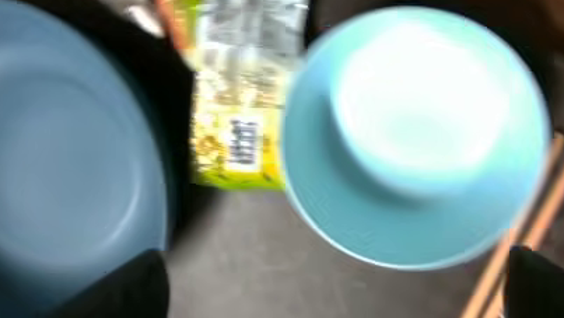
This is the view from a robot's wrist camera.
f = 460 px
<question>Distance of the point at (431, 28) relative to the point at (396, 39)? (in centimeters) Roughly is fine.</question>
<answer>2 centimeters</answer>
<question>Distance of the point at (428, 175) relative to the point at (245, 94)?
[A] 2 centimeters
[B] 6 centimeters
[C] 11 centimeters
[D] 4 centimeters</question>
<answer>[C] 11 centimeters</answer>
<question>Distance of the point at (52, 156) relative to the point at (309, 86)?
[A] 35 centimeters
[B] 18 centimeters
[C] 70 centimeters</question>
<answer>[B] 18 centimeters</answer>
<question>Pick the nearer of the point at (52, 156) and the point at (396, 39).
[A] the point at (52, 156)
[B] the point at (396, 39)</question>
<answer>[B] the point at (396, 39)</answer>
<question>What's the depth to the point at (245, 94)?
[A] 8 centimeters
[B] 23 centimeters
[C] 14 centimeters</question>
<answer>[B] 23 centimeters</answer>
<question>How far off is the point at (431, 28) from whoever took this picture?
[A] 21 centimeters
[B] 14 centimeters
[C] 33 centimeters
[D] 50 centimeters</question>
<answer>[A] 21 centimeters</answer>
<question>distance from camera to the point at (428, 175)?
[A] 25 centimeters
[B] 184 centimeters
[C] 48 centimeters
[D] 94 centimeters</question>
<answer>[A] 25 centimeters</answer>
